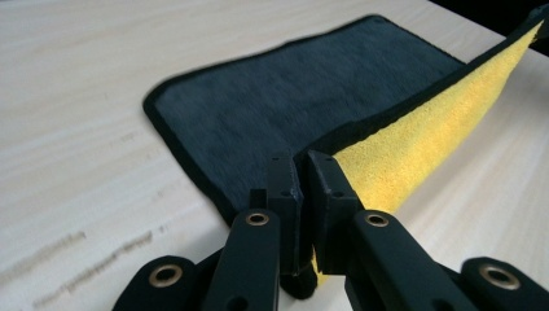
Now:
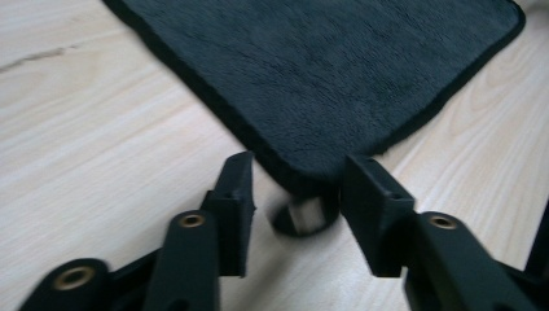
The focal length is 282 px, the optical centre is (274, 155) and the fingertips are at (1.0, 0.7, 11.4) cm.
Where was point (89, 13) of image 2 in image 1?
[171, 184]
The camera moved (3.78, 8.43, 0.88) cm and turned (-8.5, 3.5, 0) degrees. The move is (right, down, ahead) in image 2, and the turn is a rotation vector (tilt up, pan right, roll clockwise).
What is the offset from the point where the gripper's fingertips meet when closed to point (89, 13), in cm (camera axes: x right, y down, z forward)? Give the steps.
Same point in image 1: (171, 184)
Lens distortion: small
Without the rotation = (171, 184) rotated by (8.5, -3.5, 0) degrees = (151, 142)
Parallax in y = 142 - 13 = 129 px
Pixels from centre = 142 - 155 = -13 px
Depth = (focal length · move down - pixels from centre · move ahead) / parallax = (282 · 8.43 - (-13) · 0.88) / 129 = (2377.26 - (-11.44)) / 129 = 2388.7 / 129 = 18.5 cm
Right of the camera ≈ -12.3 cm
Down from the camera ≈ -9.4 cm
From the fingertips = (right, down, depth) - fingertips = (-12.3, -9.4, 18.5) - (1.0, 0.7, 11.4) = (-13.3, -10.1, 7.1) cm
Would closing now pinch that exact spot? no
